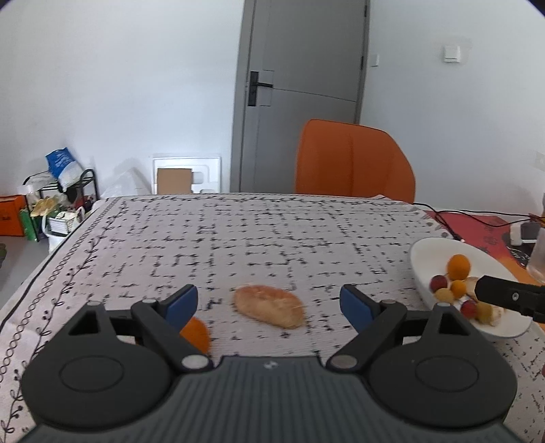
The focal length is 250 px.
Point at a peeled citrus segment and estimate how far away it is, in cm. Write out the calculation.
Location: (269, 306)
Endpoints: (233, 295), (305, 315)
Span in pixels = sqrt((305 - 233)^2 + (315 - 295)^2) = 75 px
Real span ≈ 7.0 cm
Depth = focal length * real span / span in pixels = 250 * 7.0 / 75 = 23.3 cm
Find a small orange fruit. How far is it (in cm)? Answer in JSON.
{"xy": [196, 336], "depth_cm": 16.8}
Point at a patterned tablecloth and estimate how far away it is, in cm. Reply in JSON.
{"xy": [238, 235], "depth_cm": 35.1}
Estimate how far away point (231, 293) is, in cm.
24.7
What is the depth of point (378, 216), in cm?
44.9
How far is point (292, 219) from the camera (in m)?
0.411
